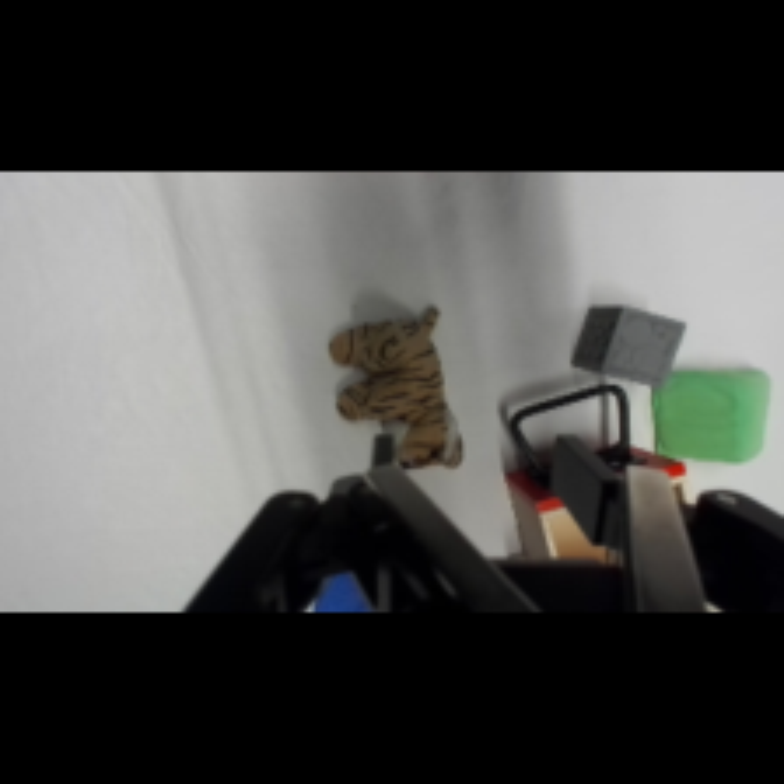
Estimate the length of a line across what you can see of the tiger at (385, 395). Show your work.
Real size ≈ 9.0 cm
Opposite edges: (336, 404), (443, 386)
Size in the image = √((443 - 336)² + (404 - 386)²) = 109 px
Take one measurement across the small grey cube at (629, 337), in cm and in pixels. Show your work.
Real size ≈ 5.5 cm
Opposite edges: (618, 376), (637, 309)
Size in the image = √((637 - 618)² + (376 - 309)²) = 70 px
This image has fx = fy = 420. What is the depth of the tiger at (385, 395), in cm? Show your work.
Depth = focal length · real size / size in the image = 420 · 9.0 / 109 = 34.7 cm
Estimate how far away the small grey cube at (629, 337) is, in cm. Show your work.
Depth = focal length · real size / size in the image = 420 · 5.5 / 70 = 33.0 cm
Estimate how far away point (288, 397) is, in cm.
38.3
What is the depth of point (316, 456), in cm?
39.4
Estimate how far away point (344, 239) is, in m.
0.362
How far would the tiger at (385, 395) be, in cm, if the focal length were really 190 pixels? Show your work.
Depth = focal length · real size / size in the image = 190 · 9.0 / 109 = 15.7 cm
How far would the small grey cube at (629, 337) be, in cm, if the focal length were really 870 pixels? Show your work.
Depth = focal length · real size / size in the image = 870 · 5.5 / 70 = 68.4 cm
